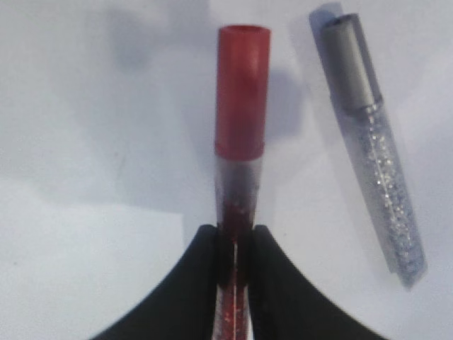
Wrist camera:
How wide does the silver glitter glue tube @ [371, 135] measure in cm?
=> 1.8 centimeters
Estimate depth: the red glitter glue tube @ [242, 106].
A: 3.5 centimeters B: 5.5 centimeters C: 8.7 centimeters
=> C
